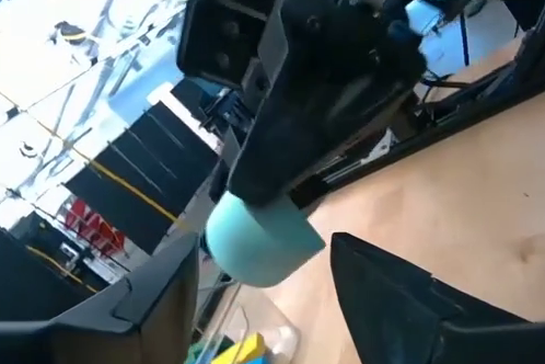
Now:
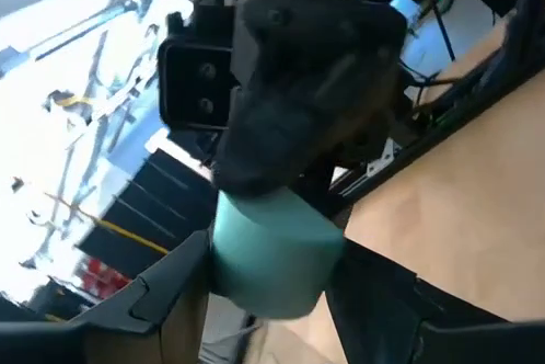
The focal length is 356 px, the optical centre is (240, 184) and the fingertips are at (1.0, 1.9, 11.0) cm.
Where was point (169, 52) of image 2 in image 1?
[197, 5]
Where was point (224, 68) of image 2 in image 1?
[249, 36]
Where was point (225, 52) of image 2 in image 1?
[254, 18]
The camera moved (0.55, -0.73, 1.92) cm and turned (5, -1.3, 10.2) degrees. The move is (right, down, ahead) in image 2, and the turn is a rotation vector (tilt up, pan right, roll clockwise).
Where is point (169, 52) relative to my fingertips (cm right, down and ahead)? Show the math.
Same point in image 1: (197, 5)
Lens distortion: small, but there's too little parallax to triangulate reliably
Depth ≈ 17.5 cm
Right of the camera = (x − centre x) × depth ÷ focal length = (169 − 240) × 17.5 ÷ 356 = -3.5 cm
Down from the camera = (y − centre y) × depth ÷ focal length = (52 − 184) × 17.5 ÷ 356 = -6.5 cm
From the fingertips = (right, down, depth) − fingertips = (-3.5, -6.5, 17.5) − (1.0, 1.9, 11.0) = (-4.5, -8.4, 6.5) cm
Would the fingertips close on that exact spot? no
